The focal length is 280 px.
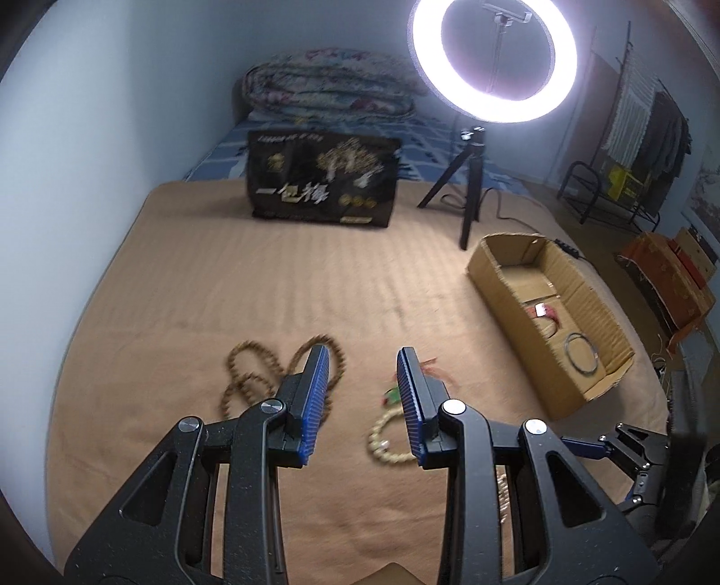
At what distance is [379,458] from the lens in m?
0.206

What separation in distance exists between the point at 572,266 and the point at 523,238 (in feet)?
0.320

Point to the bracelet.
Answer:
(387, 439)

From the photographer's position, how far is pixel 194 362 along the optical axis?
0.793ft

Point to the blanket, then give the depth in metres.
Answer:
[270,293], 0.320 metres

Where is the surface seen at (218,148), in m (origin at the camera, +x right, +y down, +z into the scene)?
(-0.442, -0.417, 0.700)

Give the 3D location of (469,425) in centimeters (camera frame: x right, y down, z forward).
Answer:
(3.0, 4.0, 6.6)

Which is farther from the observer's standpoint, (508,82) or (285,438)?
(508,82)

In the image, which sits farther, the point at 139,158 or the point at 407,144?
the point at 407,144

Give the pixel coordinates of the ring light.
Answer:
(492, 60)

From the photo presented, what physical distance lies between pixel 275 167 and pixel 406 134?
758 mm

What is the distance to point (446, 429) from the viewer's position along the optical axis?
0.232 ft

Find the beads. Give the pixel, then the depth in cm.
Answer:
(270, 373), 25.0 cm

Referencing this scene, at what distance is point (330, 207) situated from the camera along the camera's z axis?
1.371ft

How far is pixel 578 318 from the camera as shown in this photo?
1.091ft

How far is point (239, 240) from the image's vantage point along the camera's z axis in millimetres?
380

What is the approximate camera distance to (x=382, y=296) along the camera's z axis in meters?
0.339

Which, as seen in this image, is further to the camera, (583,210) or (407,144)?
(583,210)

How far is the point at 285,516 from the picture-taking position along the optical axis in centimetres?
16.0

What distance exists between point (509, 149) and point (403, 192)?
5.367ft

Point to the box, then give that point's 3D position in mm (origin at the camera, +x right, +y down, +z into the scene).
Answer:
(508, 288), at (170, 6, 289)

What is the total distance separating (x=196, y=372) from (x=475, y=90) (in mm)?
502

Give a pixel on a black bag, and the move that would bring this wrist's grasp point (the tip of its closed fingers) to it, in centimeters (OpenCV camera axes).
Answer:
[324,180], offset (-5.5, -19.1, 26.5)
